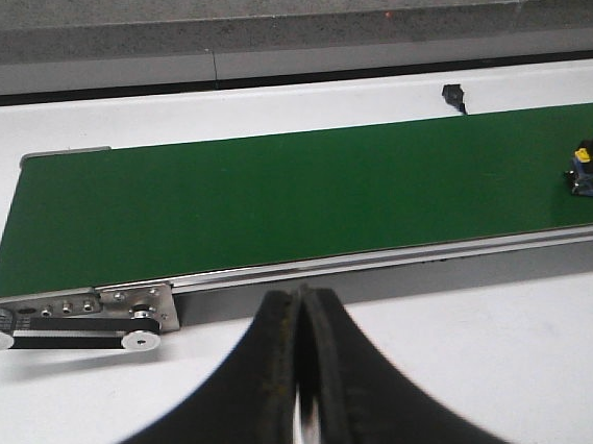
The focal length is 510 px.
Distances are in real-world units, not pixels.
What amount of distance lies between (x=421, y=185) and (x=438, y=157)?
0.130 feet

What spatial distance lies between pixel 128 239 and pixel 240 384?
34.1 centimetres

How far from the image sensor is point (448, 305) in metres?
0.44

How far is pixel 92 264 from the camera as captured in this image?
1.248ft

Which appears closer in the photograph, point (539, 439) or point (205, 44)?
point (539, 439)

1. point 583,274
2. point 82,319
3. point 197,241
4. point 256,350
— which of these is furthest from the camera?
point 583,274

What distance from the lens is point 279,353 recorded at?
0.09 metres

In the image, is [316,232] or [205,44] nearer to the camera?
[316,232]

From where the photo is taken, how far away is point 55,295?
1.181ft

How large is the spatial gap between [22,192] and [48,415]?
0.587 feet

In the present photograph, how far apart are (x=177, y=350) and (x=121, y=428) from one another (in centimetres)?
6.7

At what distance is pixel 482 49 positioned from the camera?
2.151 ft

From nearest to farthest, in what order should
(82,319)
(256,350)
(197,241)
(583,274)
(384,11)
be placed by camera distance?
1. (256,350)
2. (82,319)
3. (197,241)
4. (583,274)
5. (384,11)

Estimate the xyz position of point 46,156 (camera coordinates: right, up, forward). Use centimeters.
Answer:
(-22.2, 5.8, 45.6)

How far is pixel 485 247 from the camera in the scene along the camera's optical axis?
0.40 m

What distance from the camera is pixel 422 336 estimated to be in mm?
420

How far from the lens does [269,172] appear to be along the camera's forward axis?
1.458 feet

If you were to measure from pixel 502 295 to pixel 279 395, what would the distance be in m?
0.41

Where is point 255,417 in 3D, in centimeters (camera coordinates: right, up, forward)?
(-0.5, -2.5, 6.8)

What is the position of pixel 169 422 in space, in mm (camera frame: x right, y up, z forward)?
(-16, -26, 67)

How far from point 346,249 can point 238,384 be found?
0.32 meters

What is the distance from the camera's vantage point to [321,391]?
8.2 cm

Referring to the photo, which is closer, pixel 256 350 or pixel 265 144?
pixel 256 350
